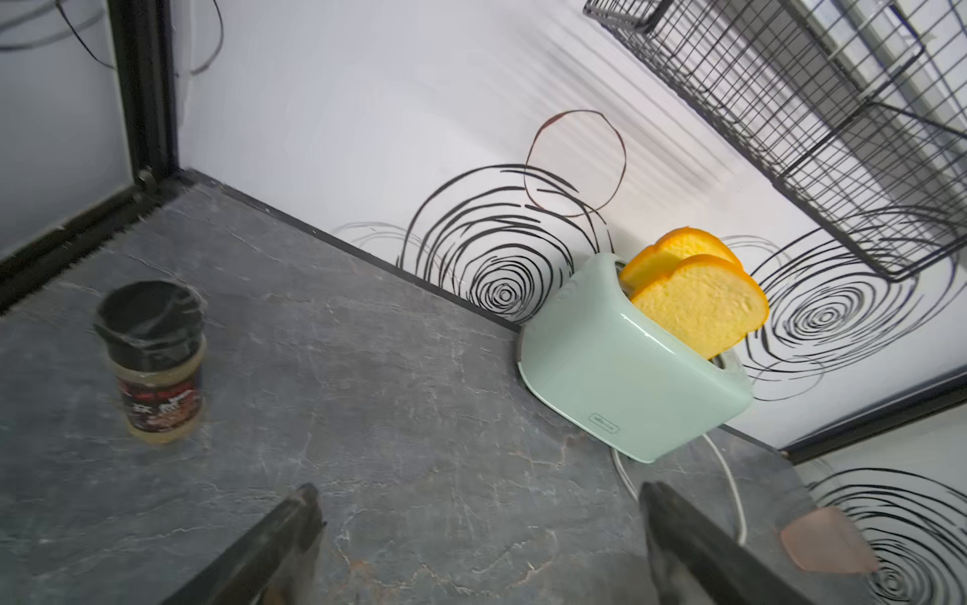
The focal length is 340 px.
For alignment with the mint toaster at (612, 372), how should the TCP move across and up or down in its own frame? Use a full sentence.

In the gripper frame, pointing the fingers straight at the mint toaster at (612, 372) calls for a shift of 13.7 cm right and 12.8 cm down.

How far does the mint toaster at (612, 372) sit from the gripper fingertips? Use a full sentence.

The separation between the fingertips and the mint toaster at (612, 372) measures 29.0 cm.

